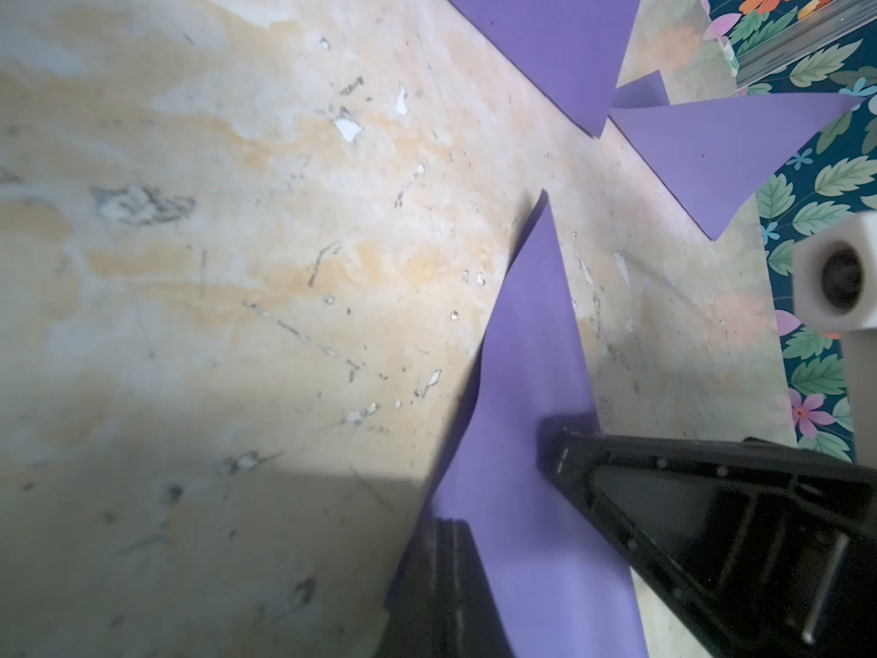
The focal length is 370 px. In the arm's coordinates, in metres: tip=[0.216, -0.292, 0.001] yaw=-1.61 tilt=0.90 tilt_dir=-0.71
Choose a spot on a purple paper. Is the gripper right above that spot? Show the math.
Purple paper: pixel (559, 577)
Where the gripper would land: (450, 538)
Offset right in the picture ≈ 0.040 m
Offset up in the picture ≈ -0.016 m
Picture right, in the arm's axes = (cos(yaw), sin(yaw)) = (cos(-1.61), sin(-1.61)) = (-0.039, -0.999)
Picture up, in the arm's axes = (-sin(yaw), cos(yaw)) = (0.999, -0.039)
Move = offset right × picture right + offset up × picture up = 0.040 × (-0.039, -0.999) + (-0.016) × (0.999, -0.039) = (-0.018, -0.039) m
Goal = tip + move = (0.216, -0.292) + (-0.018, -0.039) = (0.198, -0.331) m
Length of the move = √((-0.018)² + (-0.039)²) = 0.043 m
Lined up (within 0.02 m)? 0.043 ≥ 0.02, so no
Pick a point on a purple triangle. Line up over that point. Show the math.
Purple triangle: pixel (562, 39)
Where the gripper would land: (450, 538)
Offset right in the picture ≈ 0.059 m
Offset up in the picture ≈ 0.179 m
Picture right, in the arm's axes = (cos(yaw), sin(yaw)) = (cos(-1.61), sin(-1.61)) = (-0.039, -0.999)
Picture up, in the arm's axes = (-sin(yaw), cos(yaw)) = (0.999, -0.039)
Move = offset right × picture right + offset up × picture up = 0.059 × (-0.039, -0.999) + 0.179 × (0.999, -0.039) = (0.177, -0.066) m
Goal = tip + move = (0.216, -0.292) + (0.177, -0.066) = (0.393, -0.358) m
Length of the move = √(0.177² + (-0.066)²) = 0.189 m
Lined up before moving (within 0.02 m)? 0.189 ≥ 0.02, so no
